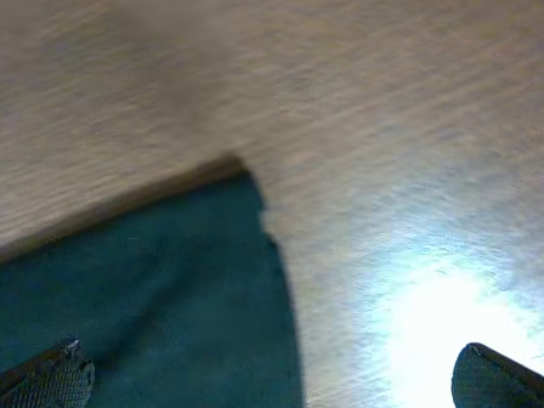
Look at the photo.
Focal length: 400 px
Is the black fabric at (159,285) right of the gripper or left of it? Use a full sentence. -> To grasp the black fabric at (159,285), the jaws have to slide left.
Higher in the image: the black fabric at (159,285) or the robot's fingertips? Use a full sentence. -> In the image, the black fabric at (159,285) appears higher than the robot's fingertips.
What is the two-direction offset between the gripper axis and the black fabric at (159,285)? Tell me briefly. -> Go 2.1 inches to the left and 1.4 inches down.
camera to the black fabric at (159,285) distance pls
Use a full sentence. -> Seen from the camera, the black fabric at (159,285) lies at a depth of 7.4 inches.
